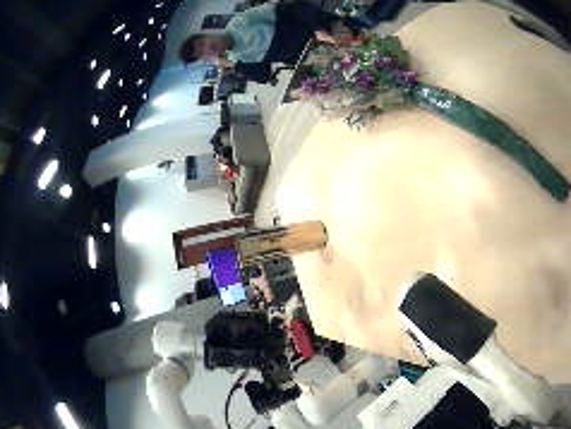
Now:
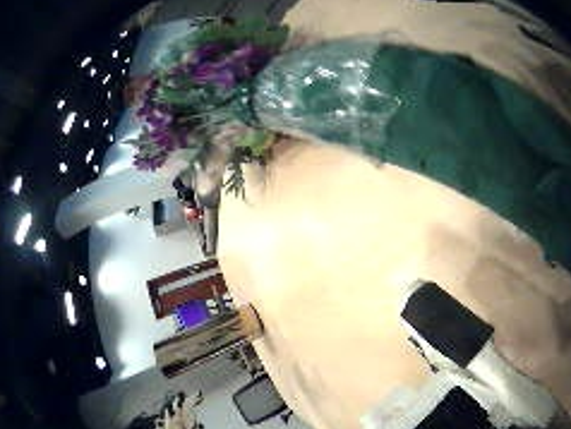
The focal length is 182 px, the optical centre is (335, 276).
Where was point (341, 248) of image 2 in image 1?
[423, 157]
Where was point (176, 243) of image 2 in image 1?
[206, 199]
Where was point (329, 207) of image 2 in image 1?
[419, 140]
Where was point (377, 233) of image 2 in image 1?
[441, 150]
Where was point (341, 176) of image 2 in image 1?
[427, 128]
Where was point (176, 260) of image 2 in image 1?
[204, 216]
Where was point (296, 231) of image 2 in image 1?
[394, 152]
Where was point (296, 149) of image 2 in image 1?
[402, 113]
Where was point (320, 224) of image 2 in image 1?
[412, 147]
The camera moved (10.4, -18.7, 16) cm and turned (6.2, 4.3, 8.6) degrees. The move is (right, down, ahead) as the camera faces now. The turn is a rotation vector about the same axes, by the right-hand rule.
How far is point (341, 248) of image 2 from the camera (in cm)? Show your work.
Match in image 1: (423, 157)
Lens distortion: too large to triangulate
Estimated depth: about 15.5 cm
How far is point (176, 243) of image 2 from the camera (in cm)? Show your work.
Match in image 1: (206, 199)
Lens distortion: too large to triangulate
Estimated depth: about 320.8 cm
